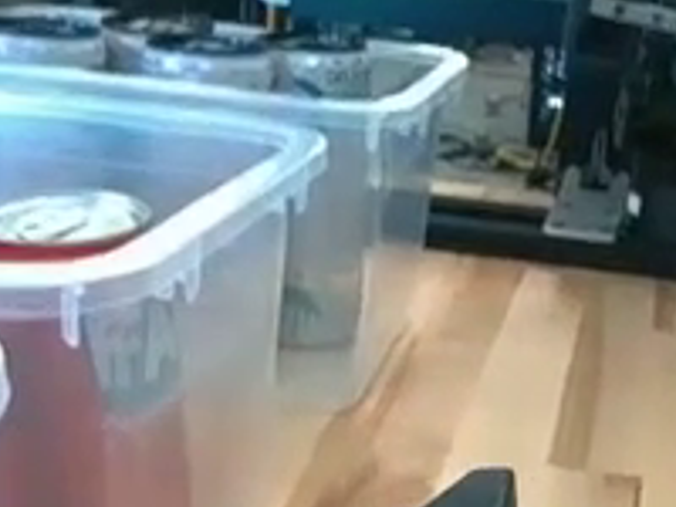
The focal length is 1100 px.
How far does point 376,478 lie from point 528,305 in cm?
22.7

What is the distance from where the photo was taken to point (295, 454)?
0.48 metres

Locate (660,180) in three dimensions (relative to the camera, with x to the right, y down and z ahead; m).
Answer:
(0.215, -0.050, 0.715)

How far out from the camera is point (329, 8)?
1226 millimetres

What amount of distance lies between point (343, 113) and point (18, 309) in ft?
0.72

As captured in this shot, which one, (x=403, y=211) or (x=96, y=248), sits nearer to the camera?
(x=96, y=248)

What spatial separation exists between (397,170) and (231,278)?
0.19 meters

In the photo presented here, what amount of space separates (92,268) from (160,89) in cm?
21.7

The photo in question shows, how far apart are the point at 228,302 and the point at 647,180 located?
44.7 centimetres

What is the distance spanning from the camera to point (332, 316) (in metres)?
0.51

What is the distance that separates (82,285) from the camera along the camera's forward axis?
0.26m

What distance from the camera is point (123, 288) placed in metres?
0.27

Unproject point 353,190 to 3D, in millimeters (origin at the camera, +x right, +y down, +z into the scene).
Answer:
(8, -26, 479)

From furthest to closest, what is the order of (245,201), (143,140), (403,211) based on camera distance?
(403,211) → (143,140) → (245,201)

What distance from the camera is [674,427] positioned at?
51.0 cm

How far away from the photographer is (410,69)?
592mm

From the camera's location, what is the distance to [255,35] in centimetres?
57.2

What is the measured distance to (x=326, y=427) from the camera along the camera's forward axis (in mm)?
510

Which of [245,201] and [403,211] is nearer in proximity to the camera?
[245,201]

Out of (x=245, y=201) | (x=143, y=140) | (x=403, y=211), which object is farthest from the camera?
(x=403, y=211)

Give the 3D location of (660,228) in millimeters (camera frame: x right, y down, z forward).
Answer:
(218, -18, 721)

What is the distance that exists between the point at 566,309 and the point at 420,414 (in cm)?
17.6
